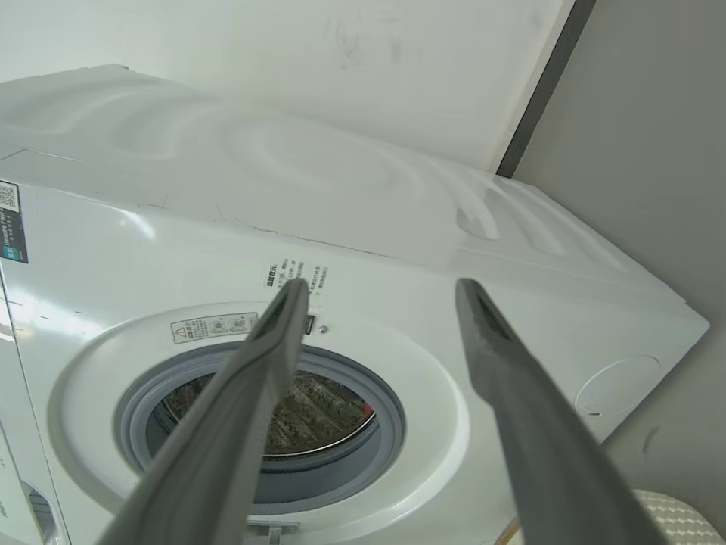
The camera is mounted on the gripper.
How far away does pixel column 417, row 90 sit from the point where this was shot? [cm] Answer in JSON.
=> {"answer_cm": 81.2}
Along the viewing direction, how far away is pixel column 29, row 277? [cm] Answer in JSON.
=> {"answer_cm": 30.1}
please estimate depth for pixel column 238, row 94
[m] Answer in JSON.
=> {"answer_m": 0.785}
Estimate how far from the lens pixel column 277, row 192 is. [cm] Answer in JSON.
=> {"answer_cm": 36.9}
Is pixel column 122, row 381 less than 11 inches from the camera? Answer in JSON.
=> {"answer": false}
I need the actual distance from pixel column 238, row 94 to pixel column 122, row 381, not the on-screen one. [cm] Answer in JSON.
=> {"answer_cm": 62.8}
